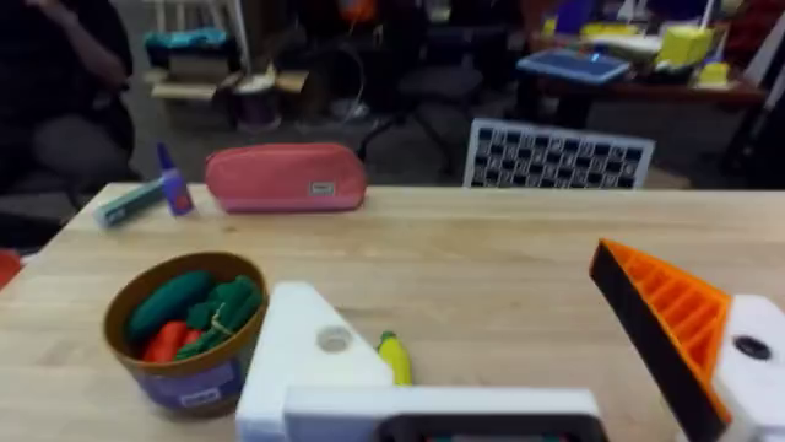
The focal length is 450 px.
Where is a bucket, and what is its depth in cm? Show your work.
Position in the image: (191, 386)
Opposite edges: (157, 405), (204, 253)
Apparent size = √((204 − 157)² + (405 − 253)²) = 159 px
Real size ≈ 14.9 cm
Depth = focal length × real size / apparent size = 450 × 14.9 / 159 = 42.2 cm
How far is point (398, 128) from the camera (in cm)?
308.0
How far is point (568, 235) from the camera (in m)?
0.633
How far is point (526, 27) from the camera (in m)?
2.149
